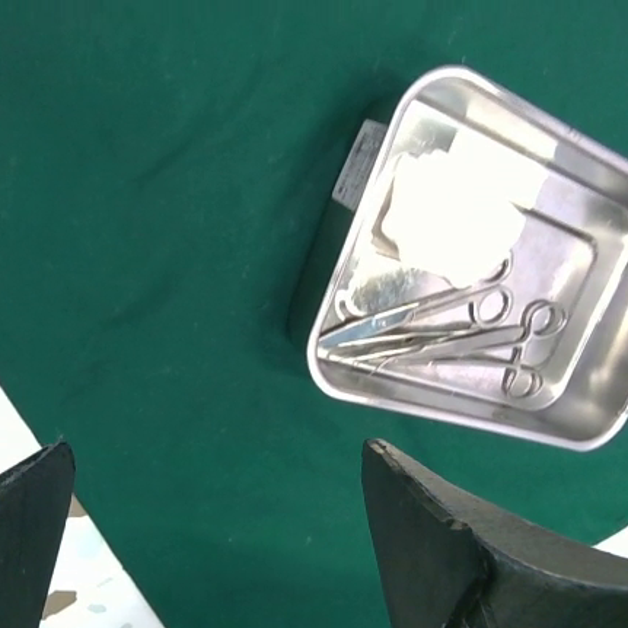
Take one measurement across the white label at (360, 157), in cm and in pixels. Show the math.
Real size ~ 4.0 cm
Edge pixels: (342, 205), (375, 122)
Size in pixels = sqrt((375 - 342)**2 + (205 - 122)**2) = 89 px
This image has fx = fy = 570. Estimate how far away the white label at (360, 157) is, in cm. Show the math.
Distance = focal length * real size / size in pixels = 570 * 4.0 / 89 = 25.6 cm
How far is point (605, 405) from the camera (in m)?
0.365
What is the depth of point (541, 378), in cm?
37.9
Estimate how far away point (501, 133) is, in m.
0.301
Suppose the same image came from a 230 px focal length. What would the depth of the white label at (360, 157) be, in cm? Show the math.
Distance = focal length * real size / size in pixels = 230 * 4.0 / 89 = 10.3 cm
